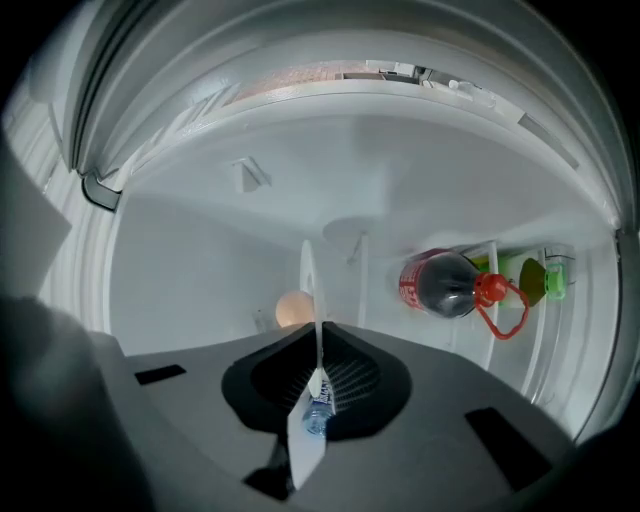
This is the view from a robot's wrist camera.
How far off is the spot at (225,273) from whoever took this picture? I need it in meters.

Roughly 0.210 meters from the viewpoint.

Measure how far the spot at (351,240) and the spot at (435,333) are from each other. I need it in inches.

Just about 17.2 inches.

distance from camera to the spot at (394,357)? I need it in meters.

That's 0.060 meters.

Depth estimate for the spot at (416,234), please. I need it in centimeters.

Its depth is about 16.6 centimeters.

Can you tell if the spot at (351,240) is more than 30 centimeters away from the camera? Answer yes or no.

no

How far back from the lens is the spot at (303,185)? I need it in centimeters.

9.8 centimeters, roughly.

